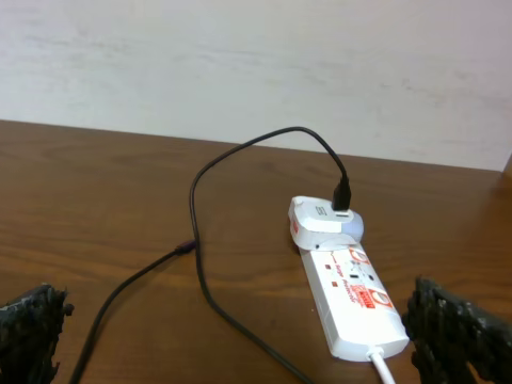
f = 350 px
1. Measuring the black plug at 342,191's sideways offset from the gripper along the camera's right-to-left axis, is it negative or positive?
negative
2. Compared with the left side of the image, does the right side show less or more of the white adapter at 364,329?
more
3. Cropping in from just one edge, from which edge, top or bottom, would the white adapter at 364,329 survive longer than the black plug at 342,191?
top
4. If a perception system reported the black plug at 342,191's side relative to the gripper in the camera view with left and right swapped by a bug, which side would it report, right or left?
left
